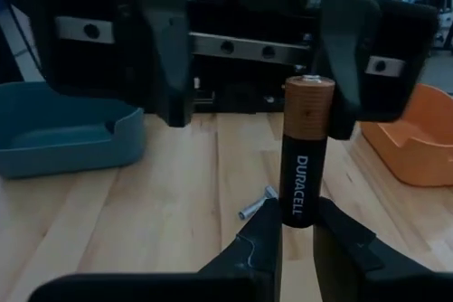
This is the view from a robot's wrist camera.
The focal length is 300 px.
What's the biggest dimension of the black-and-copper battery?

The longest measurement of the black-and-copper battery is around 5.1 centimeters.

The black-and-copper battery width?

The width of the black-and-copper battery is 1.4 centimeters.

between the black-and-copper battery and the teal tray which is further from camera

Checking the black-and-copper battery against the teal tray, the farther from the camera turns out to be the teal tray.

